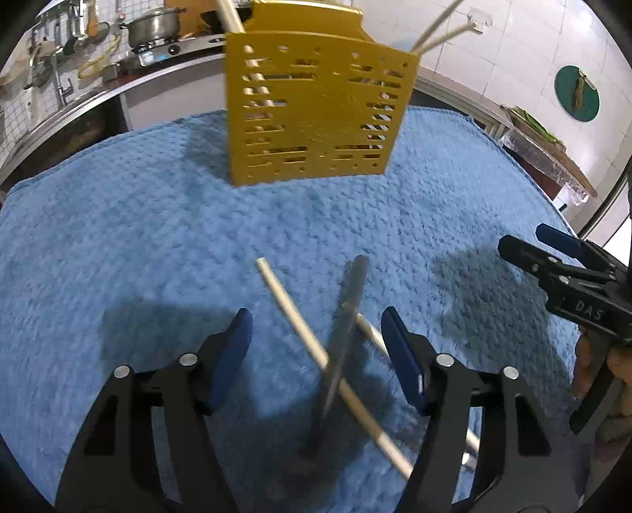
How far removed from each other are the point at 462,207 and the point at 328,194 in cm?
15.0

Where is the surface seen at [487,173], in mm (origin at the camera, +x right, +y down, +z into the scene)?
(271, -123, 300)

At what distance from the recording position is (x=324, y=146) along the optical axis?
0.193 meters

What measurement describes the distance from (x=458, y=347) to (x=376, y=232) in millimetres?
107

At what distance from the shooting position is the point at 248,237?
167 millimetres

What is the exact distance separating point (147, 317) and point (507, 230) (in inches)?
13.87

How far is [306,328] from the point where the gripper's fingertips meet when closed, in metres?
0.010

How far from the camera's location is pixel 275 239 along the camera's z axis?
0.170 meters

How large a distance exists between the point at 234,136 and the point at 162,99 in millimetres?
917

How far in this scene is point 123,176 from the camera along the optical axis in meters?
0.194

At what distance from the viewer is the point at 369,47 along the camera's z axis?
0.126 m

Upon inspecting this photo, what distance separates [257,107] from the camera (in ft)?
0.482

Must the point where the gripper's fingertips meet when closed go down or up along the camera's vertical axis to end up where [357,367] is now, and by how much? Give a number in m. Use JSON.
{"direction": "down", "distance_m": 0.030}

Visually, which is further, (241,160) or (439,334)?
(241,160)

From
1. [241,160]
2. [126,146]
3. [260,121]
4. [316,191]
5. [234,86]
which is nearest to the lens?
[234,86]

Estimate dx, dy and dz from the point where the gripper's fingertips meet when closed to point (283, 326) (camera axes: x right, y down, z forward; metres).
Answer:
(-0.018, 0.008, 0.003)

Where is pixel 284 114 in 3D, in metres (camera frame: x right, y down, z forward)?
(-0.023, -0.101, 0.158)

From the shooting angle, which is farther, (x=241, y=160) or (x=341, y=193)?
(x=341, y=193)

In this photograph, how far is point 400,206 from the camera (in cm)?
21.0

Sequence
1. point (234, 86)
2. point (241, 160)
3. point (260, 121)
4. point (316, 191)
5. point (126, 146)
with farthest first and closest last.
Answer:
point (126, 146)
point (316, 191)
point (241, 160)
point (260, 121)
point (234, 86)

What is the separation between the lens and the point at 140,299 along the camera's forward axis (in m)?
0.127

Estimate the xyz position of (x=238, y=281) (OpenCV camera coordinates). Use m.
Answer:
(-0.048, 0.019, 0.146)

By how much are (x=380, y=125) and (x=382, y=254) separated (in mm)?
115

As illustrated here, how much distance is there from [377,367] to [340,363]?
0.074 ft

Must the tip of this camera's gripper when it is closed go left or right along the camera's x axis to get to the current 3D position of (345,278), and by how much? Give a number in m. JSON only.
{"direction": "right", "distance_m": 0.019}

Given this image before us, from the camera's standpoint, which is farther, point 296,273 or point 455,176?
point 455,176

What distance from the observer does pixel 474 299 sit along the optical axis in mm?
161
